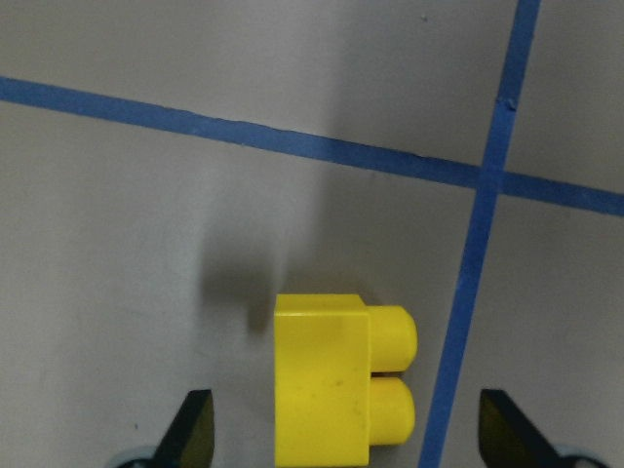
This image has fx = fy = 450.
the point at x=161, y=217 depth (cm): 19.5
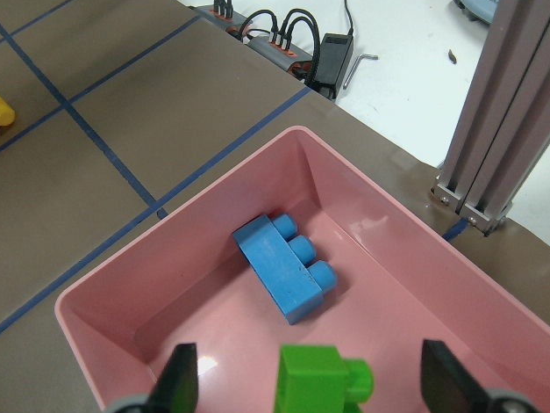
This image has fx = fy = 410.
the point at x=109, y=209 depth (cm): 46.7
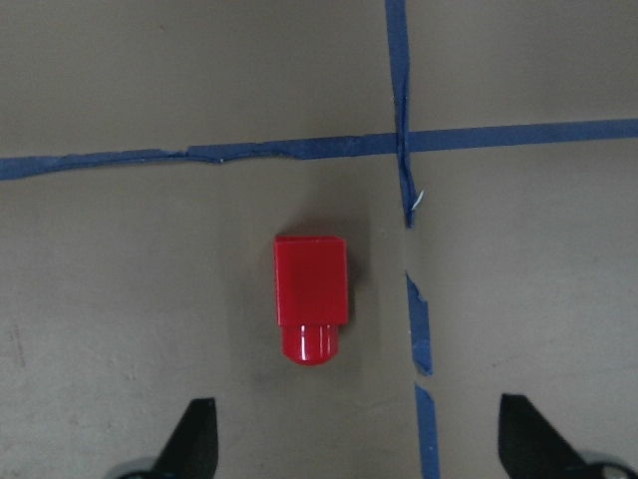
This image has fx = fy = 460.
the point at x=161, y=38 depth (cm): 21.7
